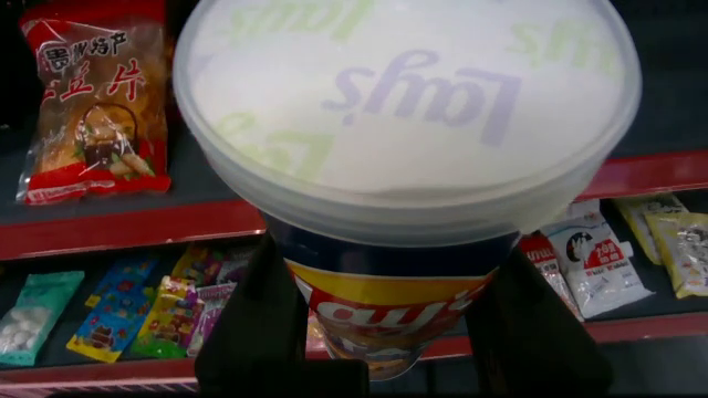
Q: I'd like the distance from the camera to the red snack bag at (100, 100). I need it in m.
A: approximately 0.395 m
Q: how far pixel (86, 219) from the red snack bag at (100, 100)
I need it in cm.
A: approximately 13.4 cm
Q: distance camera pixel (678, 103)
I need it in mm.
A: approximately 388 mm
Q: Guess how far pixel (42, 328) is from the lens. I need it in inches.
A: approximately 28.9 in
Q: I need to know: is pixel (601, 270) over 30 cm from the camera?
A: yes
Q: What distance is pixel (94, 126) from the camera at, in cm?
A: approximately 39.0 cm
